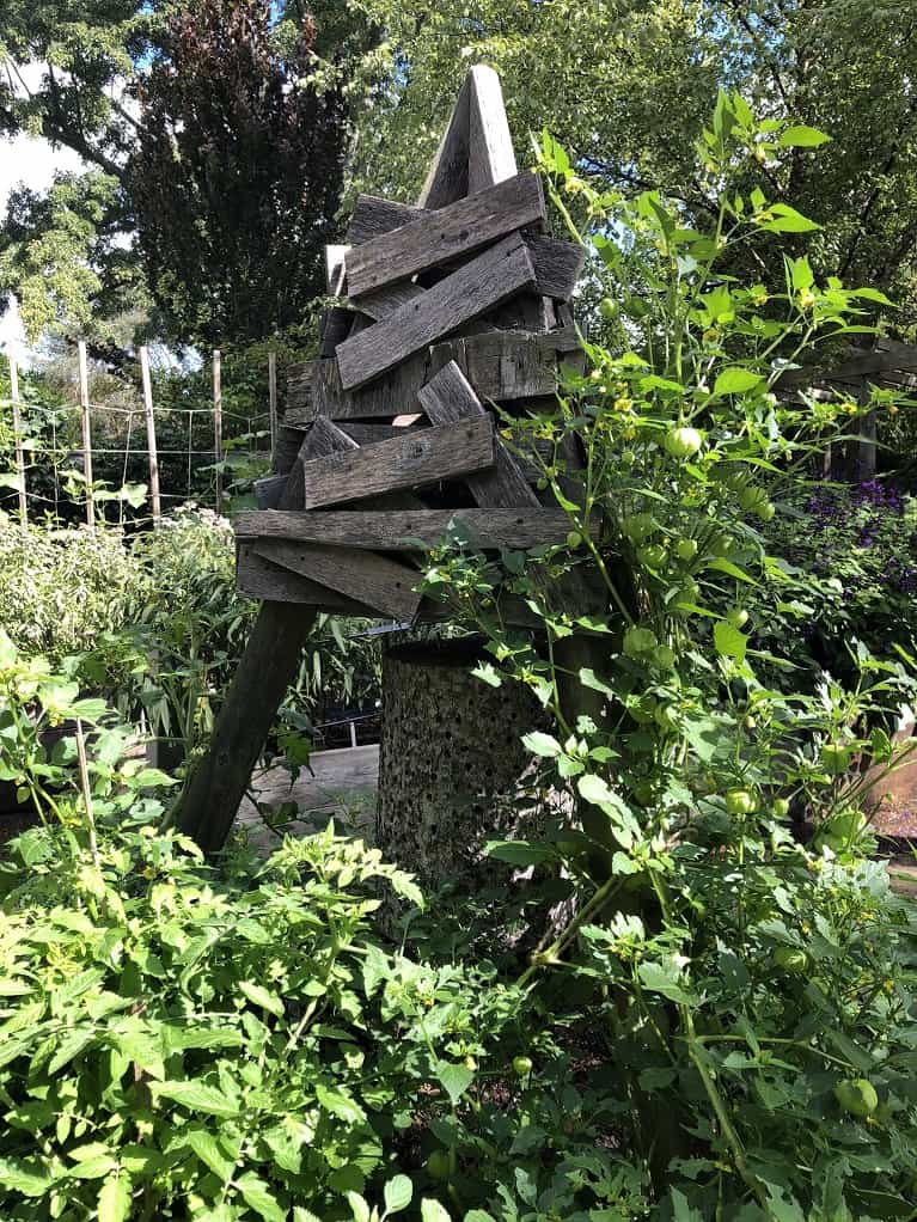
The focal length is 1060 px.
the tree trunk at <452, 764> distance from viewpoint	93 inches
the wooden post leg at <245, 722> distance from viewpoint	96 inches
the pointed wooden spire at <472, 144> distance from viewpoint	89 inches
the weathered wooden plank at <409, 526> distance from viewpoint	82 inches
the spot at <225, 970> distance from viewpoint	63 inches
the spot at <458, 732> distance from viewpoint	92 inches
